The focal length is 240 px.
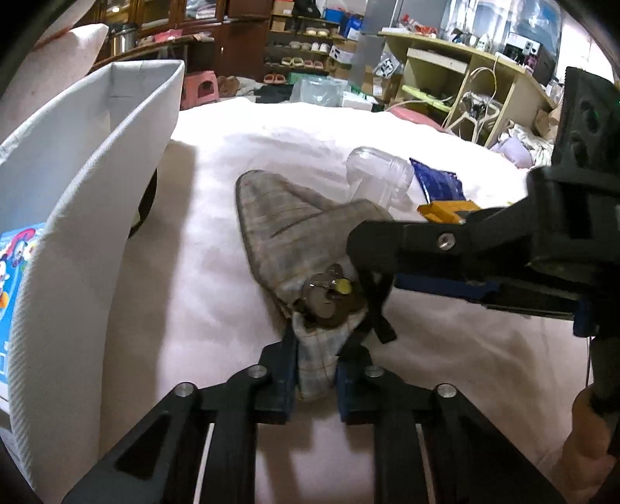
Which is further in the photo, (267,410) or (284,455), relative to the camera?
(284,455)

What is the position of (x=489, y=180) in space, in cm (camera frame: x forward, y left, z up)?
(32.3, -31.4, 15.2)

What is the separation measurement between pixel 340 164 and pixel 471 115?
35.92 inches

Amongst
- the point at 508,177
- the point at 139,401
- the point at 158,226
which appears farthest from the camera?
the point at 508,177

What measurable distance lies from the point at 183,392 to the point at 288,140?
0.254 m

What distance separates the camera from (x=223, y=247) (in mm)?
147

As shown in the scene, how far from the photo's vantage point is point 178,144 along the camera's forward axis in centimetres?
21.0

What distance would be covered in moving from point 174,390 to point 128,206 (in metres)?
0.103

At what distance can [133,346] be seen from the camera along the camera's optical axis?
9.9cm

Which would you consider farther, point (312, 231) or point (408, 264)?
point (312, 231)

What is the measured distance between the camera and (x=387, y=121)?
389 mm

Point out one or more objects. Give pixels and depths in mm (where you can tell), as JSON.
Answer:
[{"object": "grey checked fabric pouch", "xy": [295, 229]}, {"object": "white bedcover", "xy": [217, 295], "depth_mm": 128}, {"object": "white storage bin", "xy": [78, 217]}]

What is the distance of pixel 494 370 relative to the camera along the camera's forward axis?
12.0 centimetres

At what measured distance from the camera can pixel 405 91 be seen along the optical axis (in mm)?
969

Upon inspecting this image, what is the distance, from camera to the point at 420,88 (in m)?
0.992

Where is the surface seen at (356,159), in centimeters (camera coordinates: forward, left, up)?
(20.0, -3.9, 9.6)

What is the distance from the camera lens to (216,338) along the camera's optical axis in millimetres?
113

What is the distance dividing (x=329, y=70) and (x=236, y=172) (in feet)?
7.103
